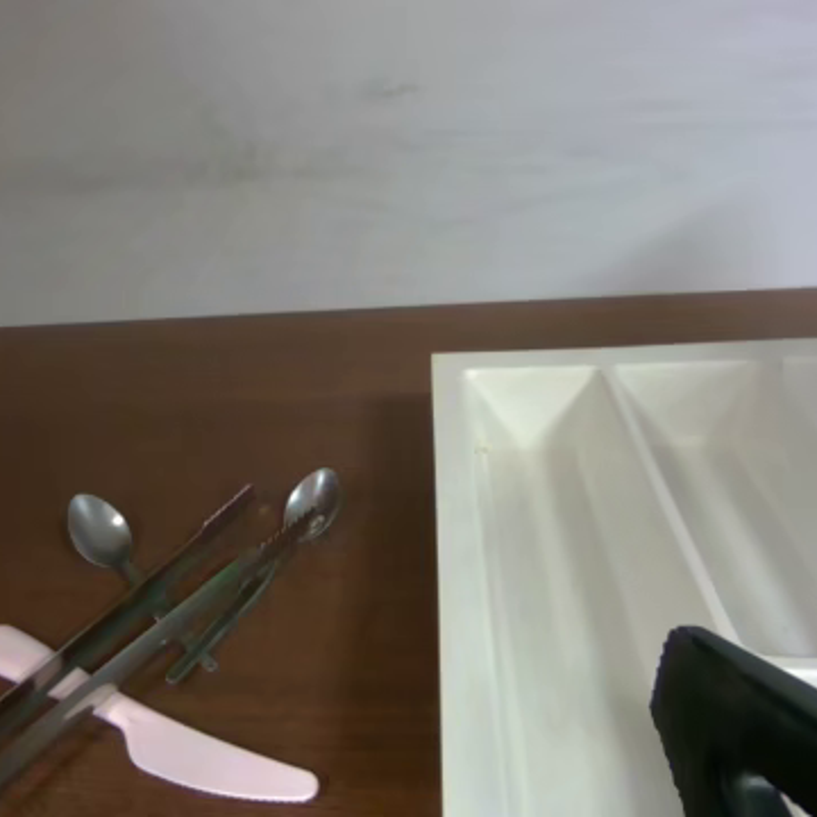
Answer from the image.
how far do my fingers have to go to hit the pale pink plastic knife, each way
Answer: Left 51 mm, down 163 mm and forward 119 mm.
